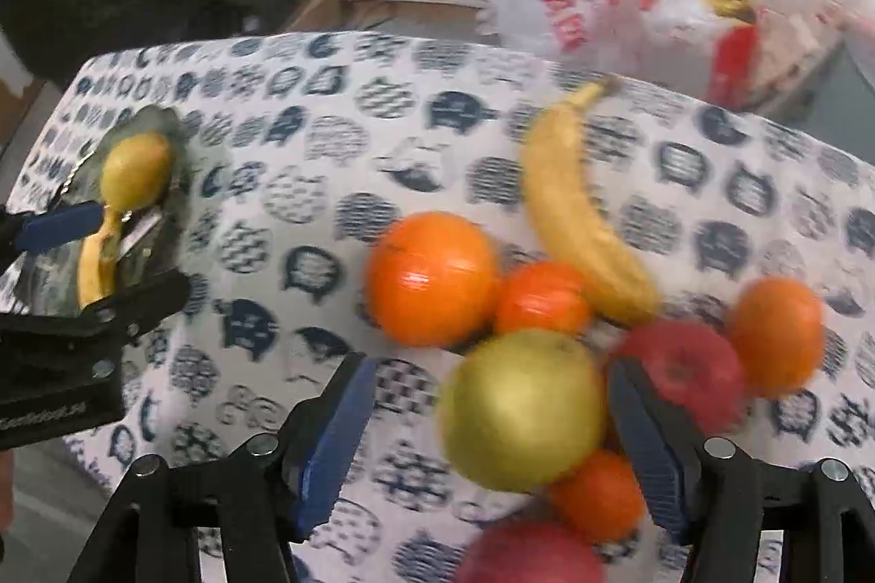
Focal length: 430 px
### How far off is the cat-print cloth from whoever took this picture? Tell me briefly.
It's 26.3 centimeters away.

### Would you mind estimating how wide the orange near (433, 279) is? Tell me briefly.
About 6.3 centimeters across.

